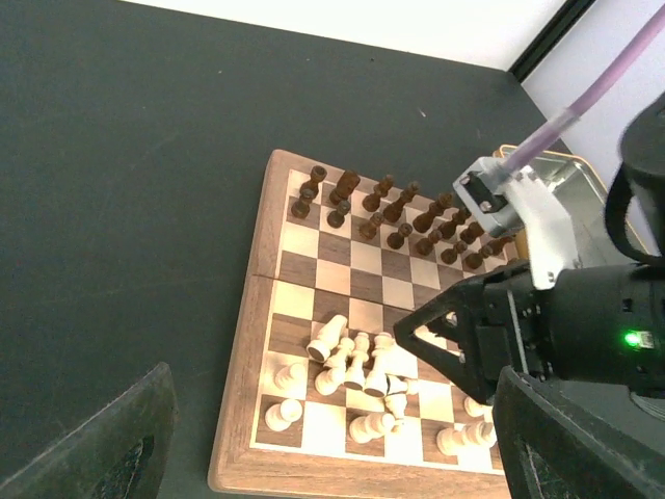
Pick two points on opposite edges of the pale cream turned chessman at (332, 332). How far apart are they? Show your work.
Real size ≈ 4.0 cm
Opposite edges: (312, 358), (345, 317)
Size in pixels = √((345 - 312)² + (358 - 317)²) = 53 px
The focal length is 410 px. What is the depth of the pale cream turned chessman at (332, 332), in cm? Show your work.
Distance = focal length · real size / size in pixels = 410 · 4.0 / 53 = 30.9 cm
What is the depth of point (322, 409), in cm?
28.1
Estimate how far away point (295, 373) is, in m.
0.261
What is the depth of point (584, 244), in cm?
56.2
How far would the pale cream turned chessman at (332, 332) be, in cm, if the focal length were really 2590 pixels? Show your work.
Distance = focal length · real size / size in pixels = 2590 · 4.0 / 53 = 195.5 cm
